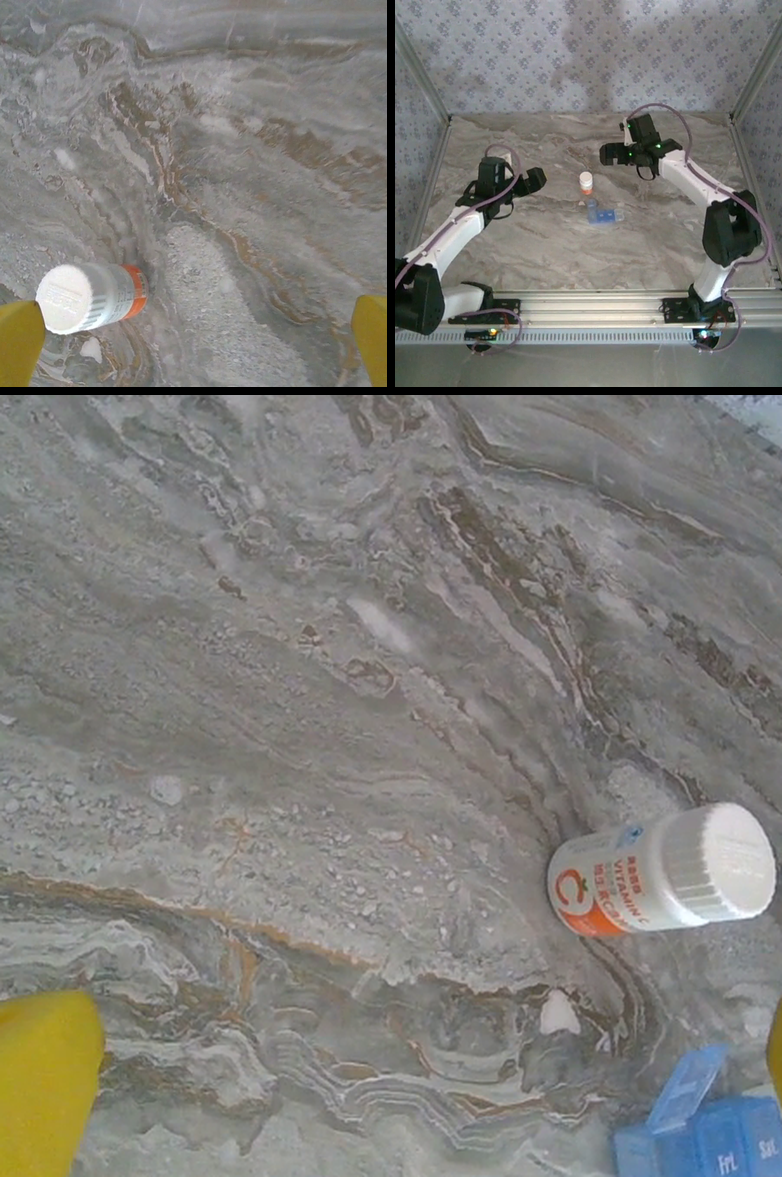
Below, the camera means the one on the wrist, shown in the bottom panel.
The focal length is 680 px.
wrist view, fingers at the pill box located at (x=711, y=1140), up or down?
down
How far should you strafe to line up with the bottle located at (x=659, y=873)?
right: 8.2 centimetres
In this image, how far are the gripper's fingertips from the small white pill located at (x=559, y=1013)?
20.9 centimetres
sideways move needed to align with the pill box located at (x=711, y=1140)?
right: 11.6 centimetres
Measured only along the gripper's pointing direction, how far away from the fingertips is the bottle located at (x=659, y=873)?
13.8 centimetres
